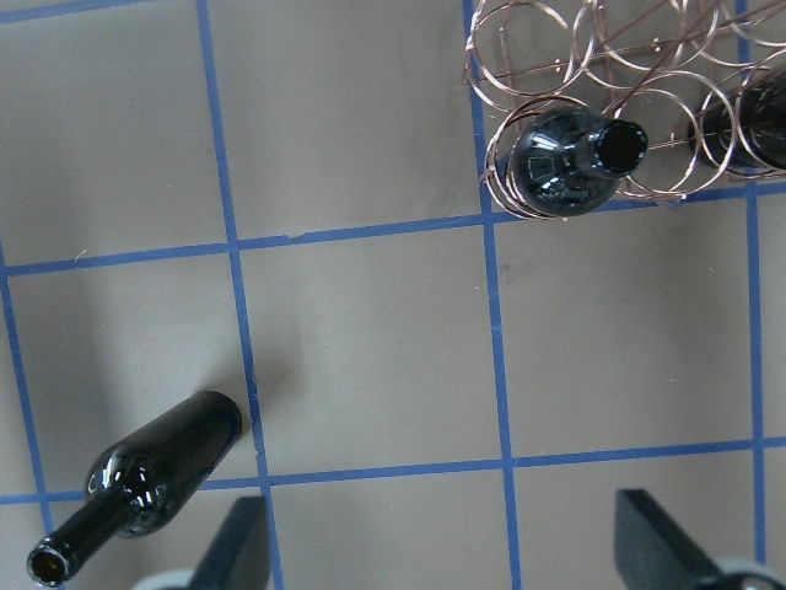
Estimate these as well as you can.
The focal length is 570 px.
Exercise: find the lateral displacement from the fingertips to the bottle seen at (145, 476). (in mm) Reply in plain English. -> Best guess: 190 millimeters left.
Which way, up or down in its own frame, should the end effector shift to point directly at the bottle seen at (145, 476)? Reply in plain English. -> Go down.
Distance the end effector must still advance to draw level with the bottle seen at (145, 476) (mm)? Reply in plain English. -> Looks like 236 millimeters.
